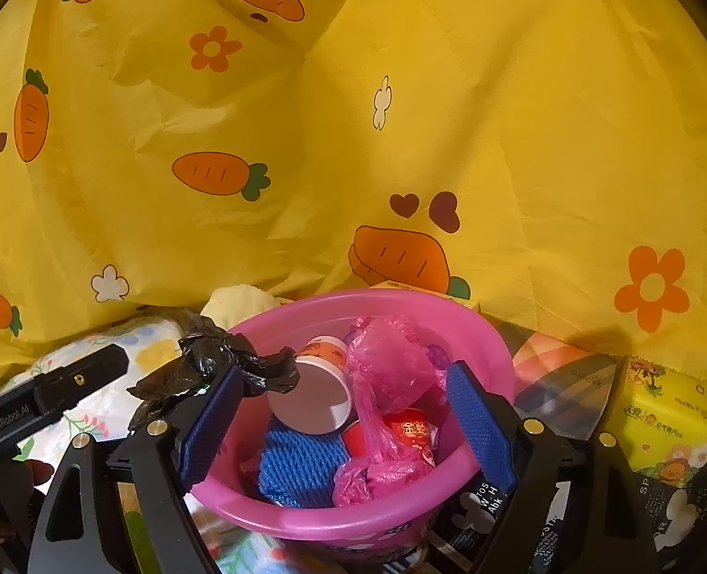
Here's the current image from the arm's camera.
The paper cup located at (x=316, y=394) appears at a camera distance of 22.1 centimeters.
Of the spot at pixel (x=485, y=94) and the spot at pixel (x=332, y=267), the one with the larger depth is the spot at pixel (x=332, y=267).
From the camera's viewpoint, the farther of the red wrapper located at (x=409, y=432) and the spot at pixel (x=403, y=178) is the spot at pixel (x=403, y=178).
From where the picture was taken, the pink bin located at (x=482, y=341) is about 18.6 centimeters away.
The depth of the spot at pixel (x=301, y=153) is 46.5 centimeters.
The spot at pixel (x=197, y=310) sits 46.4 centimeters from the camera.
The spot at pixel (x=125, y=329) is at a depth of 37.9 centimeters.
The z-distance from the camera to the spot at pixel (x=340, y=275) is 49.6 centimeters.
